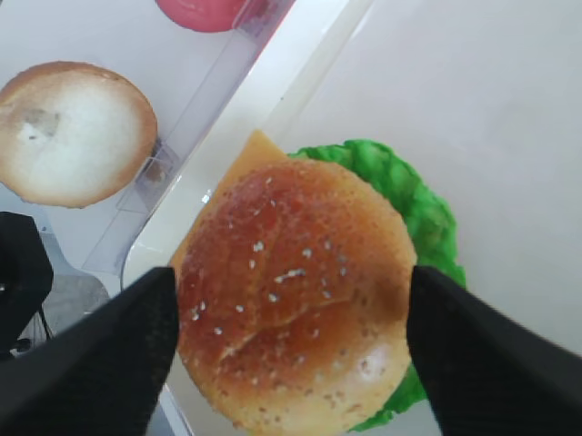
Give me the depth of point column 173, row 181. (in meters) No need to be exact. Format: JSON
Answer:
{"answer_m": 0.26}
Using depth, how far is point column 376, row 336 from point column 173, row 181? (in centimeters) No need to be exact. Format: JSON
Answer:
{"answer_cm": 18}
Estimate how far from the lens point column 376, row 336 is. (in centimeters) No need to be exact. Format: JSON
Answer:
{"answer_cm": 11}
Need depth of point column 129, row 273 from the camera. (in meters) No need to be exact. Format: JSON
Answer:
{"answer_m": 0.28}
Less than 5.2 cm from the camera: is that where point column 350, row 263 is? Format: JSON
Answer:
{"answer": false}
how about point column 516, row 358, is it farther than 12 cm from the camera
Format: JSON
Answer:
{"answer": false}
